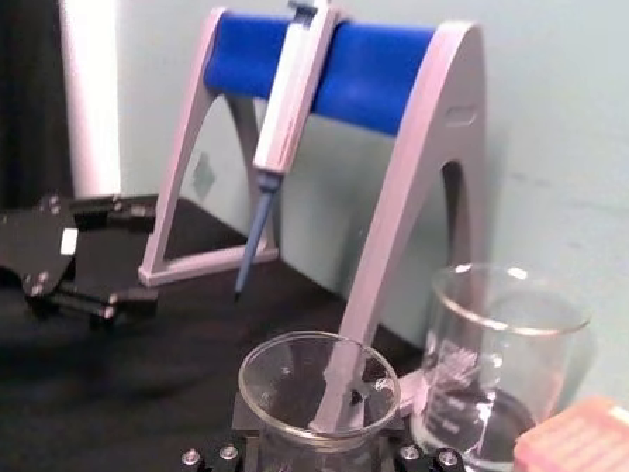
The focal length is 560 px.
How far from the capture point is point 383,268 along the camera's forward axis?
34.1 cm

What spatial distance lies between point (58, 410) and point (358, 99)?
29.9cm

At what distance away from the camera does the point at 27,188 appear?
0.975 metres

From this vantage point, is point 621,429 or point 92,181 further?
point 92,181

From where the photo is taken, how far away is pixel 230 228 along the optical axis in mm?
748

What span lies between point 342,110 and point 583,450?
25.6 cm

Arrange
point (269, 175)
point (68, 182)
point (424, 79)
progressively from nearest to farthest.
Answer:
point (424, 79)
point (269, 175)
point (68, 182)

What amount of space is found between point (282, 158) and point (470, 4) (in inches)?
7.17

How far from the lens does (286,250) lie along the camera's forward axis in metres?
0.655

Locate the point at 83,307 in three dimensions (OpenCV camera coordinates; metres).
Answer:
(-0.135, 0.042, 0.318)

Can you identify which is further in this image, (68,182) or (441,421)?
(68,182)

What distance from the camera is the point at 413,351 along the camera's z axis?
498 mm

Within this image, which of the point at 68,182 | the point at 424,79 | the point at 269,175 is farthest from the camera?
the point at 68,182

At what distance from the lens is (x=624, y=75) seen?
0.339m

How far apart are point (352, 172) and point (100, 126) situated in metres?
0.675

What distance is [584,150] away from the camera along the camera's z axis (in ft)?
1.200

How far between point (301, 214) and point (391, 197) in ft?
0.959

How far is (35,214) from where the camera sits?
0.351 metres

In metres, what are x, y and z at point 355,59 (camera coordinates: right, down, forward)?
(0.028, -0.121, 0.381)

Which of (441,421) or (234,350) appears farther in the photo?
(234,350)

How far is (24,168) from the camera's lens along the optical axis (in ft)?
3.155

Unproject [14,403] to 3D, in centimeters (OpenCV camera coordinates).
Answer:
(-21.1, 11.8, 37.9)

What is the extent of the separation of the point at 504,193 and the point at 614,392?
0.503ft
